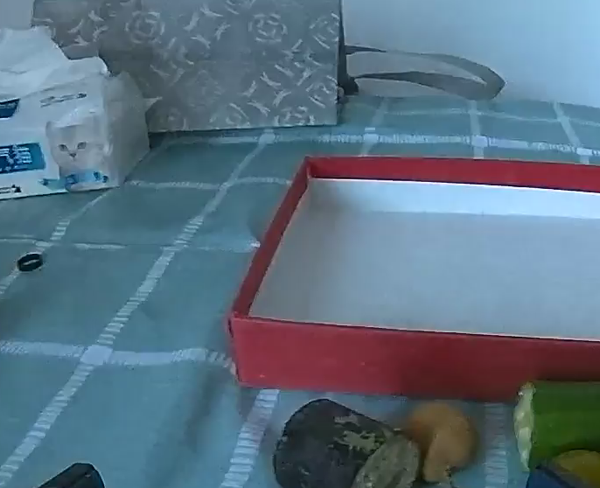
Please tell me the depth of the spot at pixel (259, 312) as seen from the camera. around 30 centimeters
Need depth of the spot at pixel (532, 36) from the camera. around 80 centimeters
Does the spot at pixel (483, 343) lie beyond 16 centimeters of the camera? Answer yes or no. yes
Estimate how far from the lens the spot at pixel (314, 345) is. around 25 centimeters
